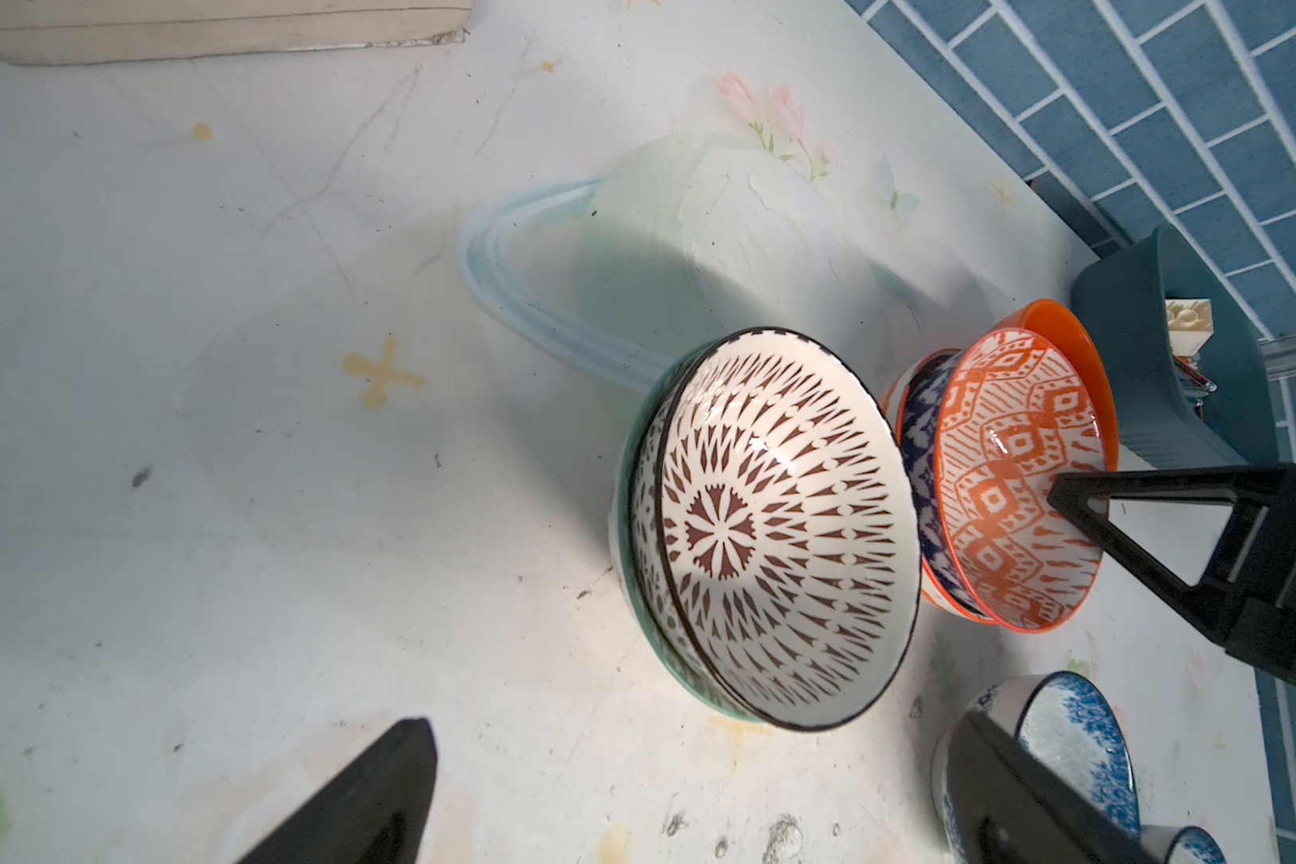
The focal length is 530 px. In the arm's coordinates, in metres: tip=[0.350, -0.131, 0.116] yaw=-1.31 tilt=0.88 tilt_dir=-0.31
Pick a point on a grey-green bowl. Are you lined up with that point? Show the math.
Grey-green bowl: at (624, 524)
Where the gripper would land if lowered vertically: (519, 646)
Offset right in the picture ≈ 0.011 m
Offset up in the picture ≈ 0.035 m
Picture right, in the arm's axes = (cos(yaw), sin(yaw)) = (cos(-1.31), sin(-1.31)) = (0.258, -0.966)
Picture up, in the arm's axes = (-sin(yaw), cos(yaw)) = (0.966, 0.258)
Move = offset right * picture right + offset up * picture up = 0.011 * (0.258, -0.966) + 0.035 * (0.966, 0.258) = (0.037, -0.002) m
Goal = tip + move = (0.350, -0.131) + (0.037, -0.002) = (0.387, -0.133) m
Length of the move = sqrt(0.037^2 + (-0.002)^2) = 0.037 m
Lined up (within 0.02 m)? 0.037 >= 0.02, so no
